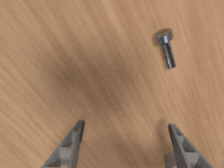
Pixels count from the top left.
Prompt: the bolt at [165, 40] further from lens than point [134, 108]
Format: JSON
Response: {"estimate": false}

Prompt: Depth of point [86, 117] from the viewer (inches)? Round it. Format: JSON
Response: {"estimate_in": 7}

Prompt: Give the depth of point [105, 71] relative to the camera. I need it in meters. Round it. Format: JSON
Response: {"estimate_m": 0.16}

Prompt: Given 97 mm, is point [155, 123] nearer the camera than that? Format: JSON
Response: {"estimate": false}

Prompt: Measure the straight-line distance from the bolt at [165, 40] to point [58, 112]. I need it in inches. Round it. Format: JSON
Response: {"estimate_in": 4}

